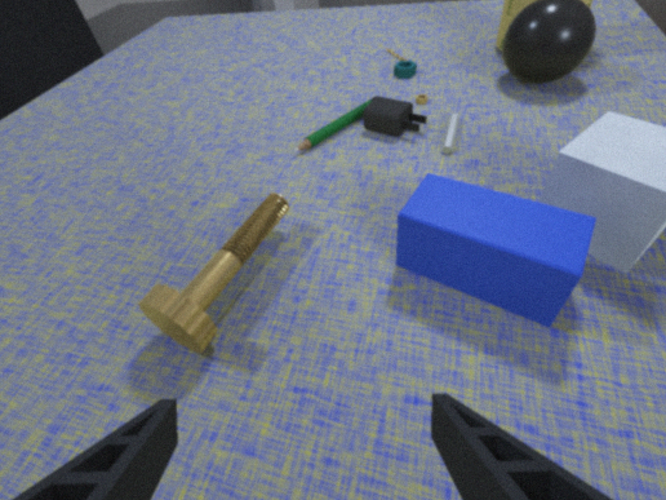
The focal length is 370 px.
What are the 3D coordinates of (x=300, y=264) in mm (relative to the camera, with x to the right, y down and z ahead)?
(-20, 8, 220)

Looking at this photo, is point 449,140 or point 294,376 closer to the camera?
point 294,376

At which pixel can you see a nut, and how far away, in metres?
(421,98), 0.324 metres

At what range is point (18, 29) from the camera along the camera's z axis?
1.38 m

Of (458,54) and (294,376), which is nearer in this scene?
(294,376)

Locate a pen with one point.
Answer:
(333,127)

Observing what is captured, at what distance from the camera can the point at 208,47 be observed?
1.605ft

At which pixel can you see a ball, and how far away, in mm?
(549,39), 283 mm

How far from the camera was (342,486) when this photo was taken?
0.481 feet

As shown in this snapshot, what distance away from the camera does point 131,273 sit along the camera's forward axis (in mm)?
227

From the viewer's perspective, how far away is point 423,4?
0.51 meters

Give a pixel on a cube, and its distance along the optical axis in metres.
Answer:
[627,182], 0.170 metres

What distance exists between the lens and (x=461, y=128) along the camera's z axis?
0.971 ft

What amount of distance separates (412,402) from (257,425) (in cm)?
6.7

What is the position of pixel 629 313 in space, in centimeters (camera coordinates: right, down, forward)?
(13.8, 2.9, 18.2)

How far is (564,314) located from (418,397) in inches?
3.26

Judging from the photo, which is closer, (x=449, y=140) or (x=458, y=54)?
(x=449, y=140)

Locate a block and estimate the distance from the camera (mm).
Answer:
(494,246), 163 mm

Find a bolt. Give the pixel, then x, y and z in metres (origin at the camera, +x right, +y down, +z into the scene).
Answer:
[211,281], at (-0.062, 0.015, 0.185)

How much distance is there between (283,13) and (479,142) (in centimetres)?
44.1

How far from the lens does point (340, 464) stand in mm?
151

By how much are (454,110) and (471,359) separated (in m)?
0.22

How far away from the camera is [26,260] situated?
0.24 metres
